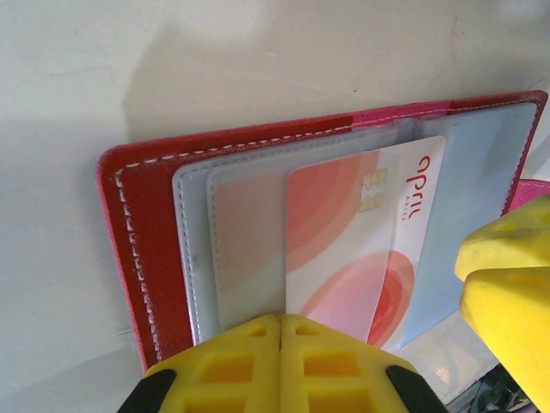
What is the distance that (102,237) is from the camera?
0.066 m

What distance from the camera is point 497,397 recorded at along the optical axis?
324 mm

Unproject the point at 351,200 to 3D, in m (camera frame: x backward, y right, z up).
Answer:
(-0.088, 0.020, 0.002)

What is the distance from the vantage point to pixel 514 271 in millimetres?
86

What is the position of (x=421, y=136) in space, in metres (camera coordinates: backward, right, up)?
(-0.097, 0.042, 0.020)

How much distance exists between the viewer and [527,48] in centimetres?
12.1

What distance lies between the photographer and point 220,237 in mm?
72

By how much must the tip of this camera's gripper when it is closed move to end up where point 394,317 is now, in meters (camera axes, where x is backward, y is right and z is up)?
(-0.034, 0.044, -0.007)

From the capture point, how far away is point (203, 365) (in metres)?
0.066

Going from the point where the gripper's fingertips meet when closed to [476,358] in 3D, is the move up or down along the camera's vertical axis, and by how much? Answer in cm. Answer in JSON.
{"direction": "down", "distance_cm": 7.9}

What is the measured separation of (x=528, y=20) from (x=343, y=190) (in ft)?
0.313

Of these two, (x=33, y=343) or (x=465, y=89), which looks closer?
(x=33, y=343)

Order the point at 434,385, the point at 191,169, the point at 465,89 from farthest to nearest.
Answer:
the point at 434,385, the point at 465,89, the point at 191,169

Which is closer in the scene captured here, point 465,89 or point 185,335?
point 185,335

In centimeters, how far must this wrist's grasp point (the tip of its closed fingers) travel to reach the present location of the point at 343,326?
2.7

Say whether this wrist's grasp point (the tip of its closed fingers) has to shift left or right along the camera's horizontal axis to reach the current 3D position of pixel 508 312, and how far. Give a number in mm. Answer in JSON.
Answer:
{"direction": "right", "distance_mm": 55}

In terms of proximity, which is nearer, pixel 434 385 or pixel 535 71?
pixel 535 71

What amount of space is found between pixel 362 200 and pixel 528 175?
129mm

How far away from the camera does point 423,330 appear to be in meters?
0.148

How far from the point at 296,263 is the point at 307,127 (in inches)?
1.34

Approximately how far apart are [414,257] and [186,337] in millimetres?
80

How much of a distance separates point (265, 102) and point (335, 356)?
5.6 centimetres

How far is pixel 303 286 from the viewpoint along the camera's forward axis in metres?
0.091

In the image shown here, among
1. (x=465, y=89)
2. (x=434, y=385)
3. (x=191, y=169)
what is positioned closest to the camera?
(x=191, y=169)

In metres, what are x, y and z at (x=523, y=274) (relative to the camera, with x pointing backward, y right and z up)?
(-0.083, 0.062, -0.017)

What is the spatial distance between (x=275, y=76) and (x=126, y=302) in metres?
0.059

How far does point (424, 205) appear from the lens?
10.8cm
